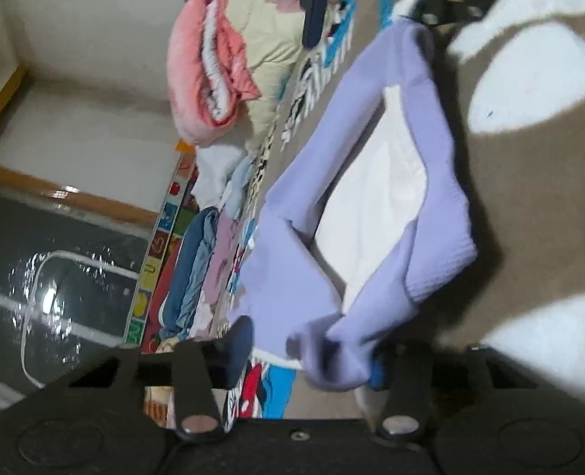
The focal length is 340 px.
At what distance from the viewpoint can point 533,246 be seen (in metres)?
0.081

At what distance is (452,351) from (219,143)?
4.914 ft

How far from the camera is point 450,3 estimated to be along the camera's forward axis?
0.460 ft

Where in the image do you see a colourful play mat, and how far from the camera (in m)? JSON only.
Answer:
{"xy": [162, 244], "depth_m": 1.808}

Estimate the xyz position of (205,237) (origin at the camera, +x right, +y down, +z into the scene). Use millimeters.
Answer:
(-375, -2, 1448)

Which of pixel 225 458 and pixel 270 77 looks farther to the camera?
pixel 270 77

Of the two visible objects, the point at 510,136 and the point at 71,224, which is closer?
the point at 510,136

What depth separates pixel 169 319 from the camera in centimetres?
133.0

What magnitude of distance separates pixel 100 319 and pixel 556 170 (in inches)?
78.57

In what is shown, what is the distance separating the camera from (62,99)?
6.166 ft

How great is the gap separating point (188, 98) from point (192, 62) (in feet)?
0.431

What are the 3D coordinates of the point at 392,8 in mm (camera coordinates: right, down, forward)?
(89, -209, 250)

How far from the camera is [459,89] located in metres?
0.135

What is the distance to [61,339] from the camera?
1532 millimetres

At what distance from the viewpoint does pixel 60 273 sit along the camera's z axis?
5.353 ft

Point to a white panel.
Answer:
(390, 189)

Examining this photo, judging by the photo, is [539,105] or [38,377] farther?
[38,377]

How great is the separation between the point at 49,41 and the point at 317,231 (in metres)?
2.376

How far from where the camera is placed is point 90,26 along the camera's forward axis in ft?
4.626
